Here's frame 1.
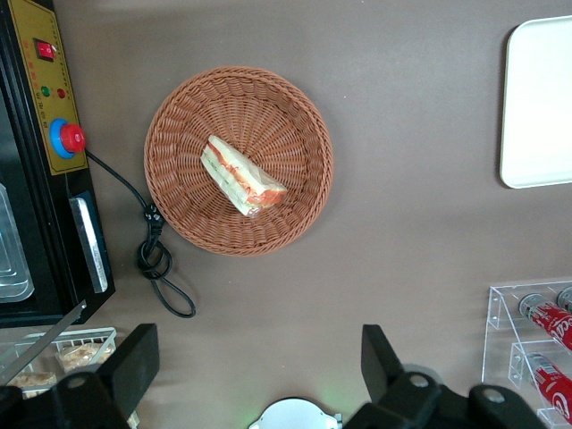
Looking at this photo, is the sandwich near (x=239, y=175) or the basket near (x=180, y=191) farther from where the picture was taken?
the basket
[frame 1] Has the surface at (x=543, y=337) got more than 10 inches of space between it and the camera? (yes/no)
yes
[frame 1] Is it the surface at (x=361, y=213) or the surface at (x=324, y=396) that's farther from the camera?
the surface at (x=324, y=396)
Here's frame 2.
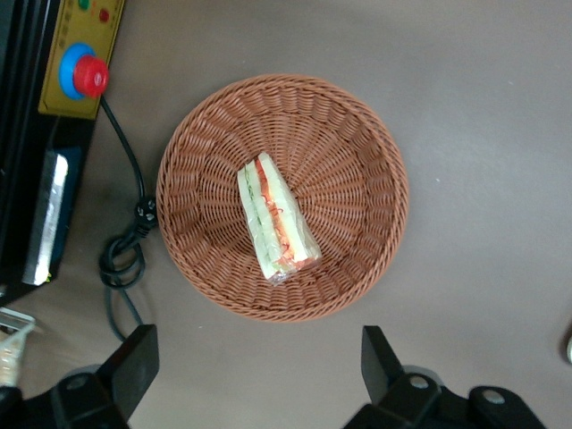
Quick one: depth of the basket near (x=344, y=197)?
17.2 inches
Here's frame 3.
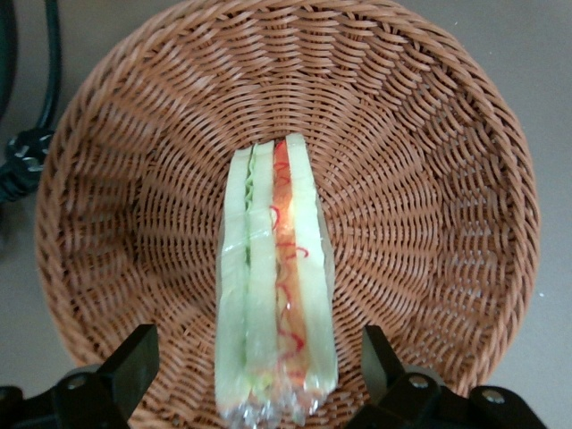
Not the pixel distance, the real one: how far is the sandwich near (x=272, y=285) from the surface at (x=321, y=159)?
4.4 inches
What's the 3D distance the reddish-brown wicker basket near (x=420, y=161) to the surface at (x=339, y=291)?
4.2 inches
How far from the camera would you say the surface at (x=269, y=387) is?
5.2 inches
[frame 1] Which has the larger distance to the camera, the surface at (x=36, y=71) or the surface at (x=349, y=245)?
the surface at (x=349, y=245)
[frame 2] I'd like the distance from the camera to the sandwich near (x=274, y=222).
14.3 inches
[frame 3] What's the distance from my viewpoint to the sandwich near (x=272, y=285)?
6.0 inches
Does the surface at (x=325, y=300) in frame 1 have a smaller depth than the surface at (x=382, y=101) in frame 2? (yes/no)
no
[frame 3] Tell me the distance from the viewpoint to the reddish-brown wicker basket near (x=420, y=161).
9.5 inches
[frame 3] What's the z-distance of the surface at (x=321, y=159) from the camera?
9.3 inches
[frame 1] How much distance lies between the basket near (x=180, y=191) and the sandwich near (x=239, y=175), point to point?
5.6 inches
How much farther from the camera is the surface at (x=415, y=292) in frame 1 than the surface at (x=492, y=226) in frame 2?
8.2 inches
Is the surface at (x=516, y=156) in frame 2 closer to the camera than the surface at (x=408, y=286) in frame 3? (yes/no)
no
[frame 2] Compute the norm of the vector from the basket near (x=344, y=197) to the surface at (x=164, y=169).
8.6 inches
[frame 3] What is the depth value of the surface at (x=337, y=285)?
9.6 inches
